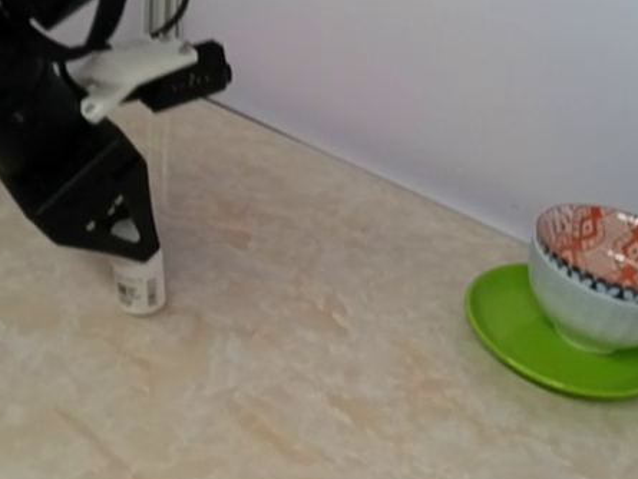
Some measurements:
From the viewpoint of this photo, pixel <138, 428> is 388 mm away.
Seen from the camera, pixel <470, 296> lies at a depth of 514 mm.
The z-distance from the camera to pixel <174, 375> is 431 mm.
